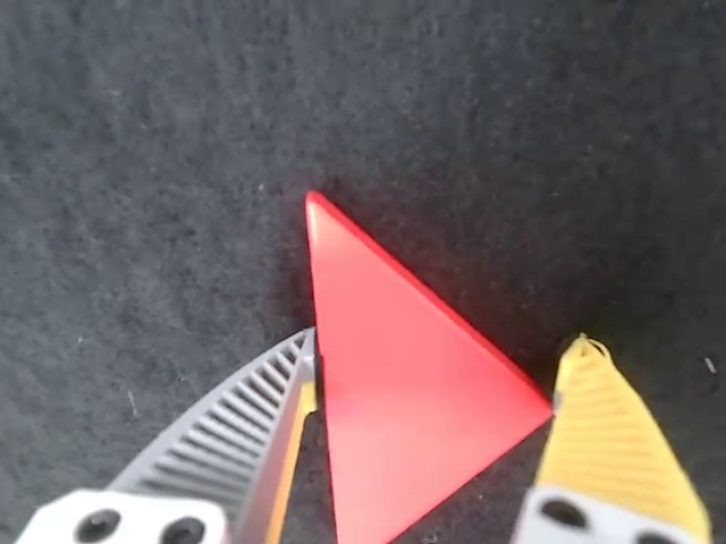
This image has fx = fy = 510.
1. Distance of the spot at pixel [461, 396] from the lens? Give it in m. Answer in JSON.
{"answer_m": 0.126}
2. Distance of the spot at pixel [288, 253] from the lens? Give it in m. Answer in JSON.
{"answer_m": 0.133}
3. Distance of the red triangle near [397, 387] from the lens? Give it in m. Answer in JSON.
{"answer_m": 0.127}
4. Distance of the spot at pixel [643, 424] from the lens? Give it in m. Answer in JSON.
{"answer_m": 0.096}
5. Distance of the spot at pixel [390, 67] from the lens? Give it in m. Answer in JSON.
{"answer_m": 0.111}
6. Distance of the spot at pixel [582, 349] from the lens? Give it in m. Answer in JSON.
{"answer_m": 0.116}
